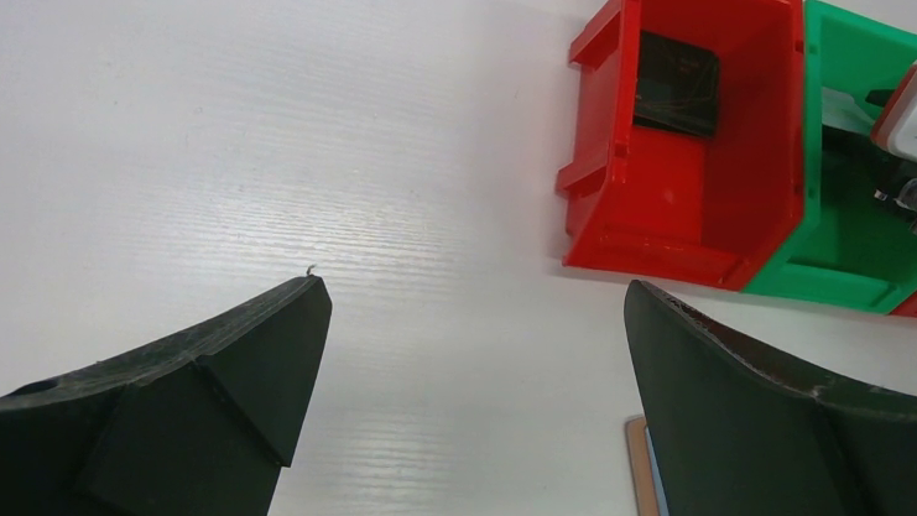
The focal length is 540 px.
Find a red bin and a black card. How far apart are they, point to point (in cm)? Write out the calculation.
Red bin: pixel (701, 209), depth ~ 36.9 cm
Black card: pixel (677, 83), depth ~ 36.0 cm
Offset across the image ~ 8.7 cm
Depth offset = 36.9 - 36.0 = 0.9 cm
Total distance = sqrt(offset across the image**2 + depth offset**2) = sqrt(8.7**2 + 0.9**2) = 8.7 cm
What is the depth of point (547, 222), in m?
0.34
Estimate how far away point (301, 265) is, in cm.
29.6
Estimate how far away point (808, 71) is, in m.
0.31
